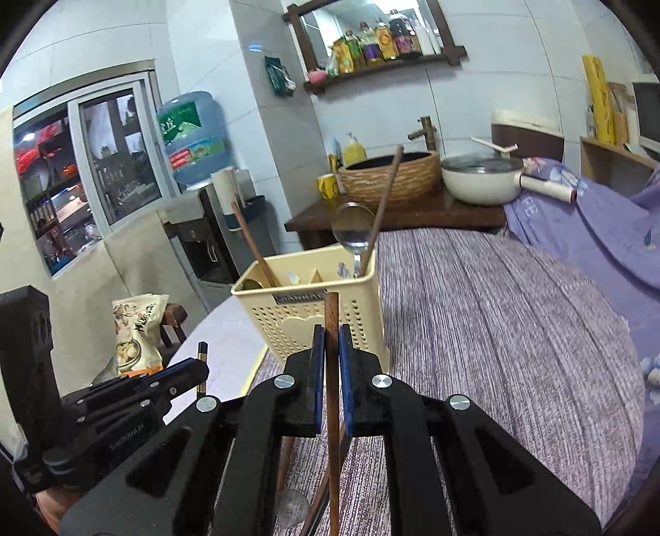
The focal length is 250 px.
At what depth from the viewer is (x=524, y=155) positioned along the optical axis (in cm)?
60.6

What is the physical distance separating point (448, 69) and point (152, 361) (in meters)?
1.433

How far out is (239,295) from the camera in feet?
0.783

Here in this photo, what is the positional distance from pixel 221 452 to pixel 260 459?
20mm

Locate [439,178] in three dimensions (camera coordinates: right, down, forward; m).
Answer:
(0.383, -0.304, 0.790)

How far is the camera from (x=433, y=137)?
885 mm

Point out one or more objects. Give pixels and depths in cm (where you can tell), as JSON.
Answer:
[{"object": "brown wooden chopstick", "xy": [332, 322]}, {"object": "white pan", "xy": [483, 177], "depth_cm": 57.1}]

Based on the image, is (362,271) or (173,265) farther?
(173,265)

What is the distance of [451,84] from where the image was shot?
2.541 ft

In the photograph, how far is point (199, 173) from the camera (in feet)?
2.903

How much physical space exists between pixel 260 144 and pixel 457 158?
74.1cm

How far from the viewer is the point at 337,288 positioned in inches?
8.30

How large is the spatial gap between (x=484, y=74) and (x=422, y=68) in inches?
10.72

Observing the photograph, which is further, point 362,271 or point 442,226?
point 442,226

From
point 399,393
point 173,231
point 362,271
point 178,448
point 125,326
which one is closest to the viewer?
point 178,448

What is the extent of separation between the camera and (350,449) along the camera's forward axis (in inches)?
8.25

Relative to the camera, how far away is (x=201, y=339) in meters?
0.442

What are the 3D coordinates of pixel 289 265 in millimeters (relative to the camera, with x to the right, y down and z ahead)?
(-46, 0, 291)
